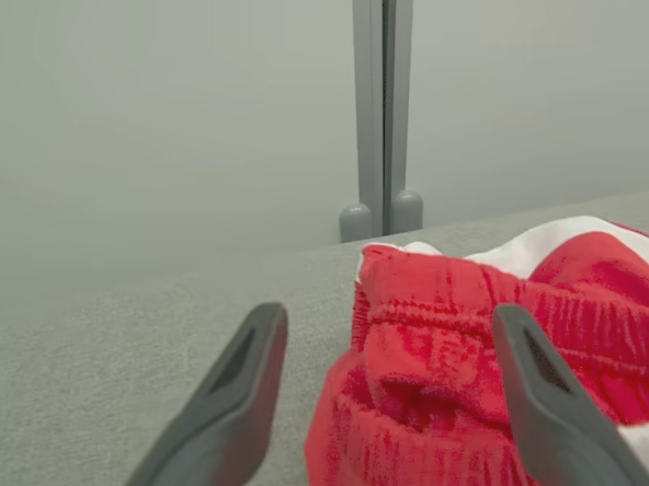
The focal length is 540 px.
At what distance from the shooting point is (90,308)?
0.31 metres

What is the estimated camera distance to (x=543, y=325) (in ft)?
0.41

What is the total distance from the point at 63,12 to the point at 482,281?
485 mm

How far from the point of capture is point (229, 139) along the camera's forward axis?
22.31 inches

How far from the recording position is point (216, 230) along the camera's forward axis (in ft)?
2.01

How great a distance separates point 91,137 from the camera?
1.772ft

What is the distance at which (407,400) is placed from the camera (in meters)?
0.11

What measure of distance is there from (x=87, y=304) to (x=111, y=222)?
29.0cm

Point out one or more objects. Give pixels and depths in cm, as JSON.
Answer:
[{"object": "gathered waistband", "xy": [418, 343], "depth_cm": 11.3}]

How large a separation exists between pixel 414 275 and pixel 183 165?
0.48 m

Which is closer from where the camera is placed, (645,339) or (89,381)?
(645,339)

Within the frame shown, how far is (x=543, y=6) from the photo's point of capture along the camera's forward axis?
569 mm

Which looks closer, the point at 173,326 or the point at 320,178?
the point at 173,326

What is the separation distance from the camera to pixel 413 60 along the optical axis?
1.886ft

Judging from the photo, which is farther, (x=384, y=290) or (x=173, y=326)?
(x=173, y=326)

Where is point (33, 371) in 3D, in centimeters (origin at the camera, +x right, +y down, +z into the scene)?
(-13.1, 5.9, 26.1)

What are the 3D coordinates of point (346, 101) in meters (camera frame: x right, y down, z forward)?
(0.025, -0.147, 0.570)
